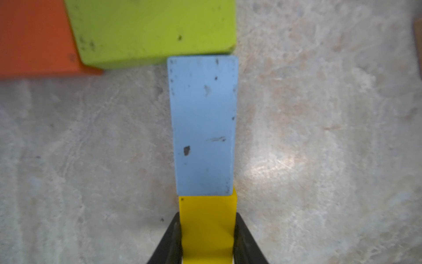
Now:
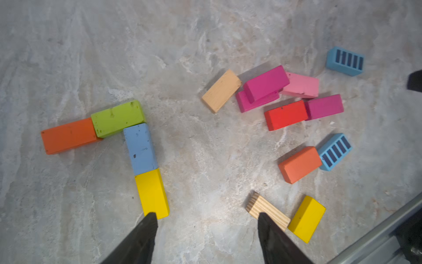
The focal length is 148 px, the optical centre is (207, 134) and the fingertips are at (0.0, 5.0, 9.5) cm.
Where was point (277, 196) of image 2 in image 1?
out of view
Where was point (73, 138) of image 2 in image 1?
[20, 51]
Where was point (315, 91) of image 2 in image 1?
out of view
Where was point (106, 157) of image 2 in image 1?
[110, 122]
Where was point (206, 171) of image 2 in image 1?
[326, 211]
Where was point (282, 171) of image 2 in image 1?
out of view
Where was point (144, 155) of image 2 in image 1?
[212, 152]
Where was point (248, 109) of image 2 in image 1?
out of view
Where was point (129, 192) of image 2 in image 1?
[156, 207]
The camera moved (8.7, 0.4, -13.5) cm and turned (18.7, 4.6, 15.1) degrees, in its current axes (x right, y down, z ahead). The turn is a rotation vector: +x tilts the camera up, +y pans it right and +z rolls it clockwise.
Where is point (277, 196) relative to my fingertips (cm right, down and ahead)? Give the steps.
Same point in image 1: out of view, so can't triangulate
Depth ≈ 23.3 cm
Right of the camera ≈ 11.0 cm
Down from the camera ≈ 9.2 cm
From the fingertips = (right, down, depth) - fingertips = (11.0, 9.2, 23.3) - (0.0, 5.0, 9.5) = (11.0, 4.2, 13.8) cm
Between the fingers? no
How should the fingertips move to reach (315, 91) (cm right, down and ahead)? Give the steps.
Same point in image 1: out of view, so can't triangulate
Depth ≈ 23.5 cm
Right of the camera ≈ 17.1 cm
Down from the camera ≈ -6.4 cm
From the fingertips = (right, down, depth) - fingertips = (17.1, -6.4, 23.5) - (0.0, 5.0, 9.5) = (17.1, -11.4, 14.0) cm
Between the fingers? no
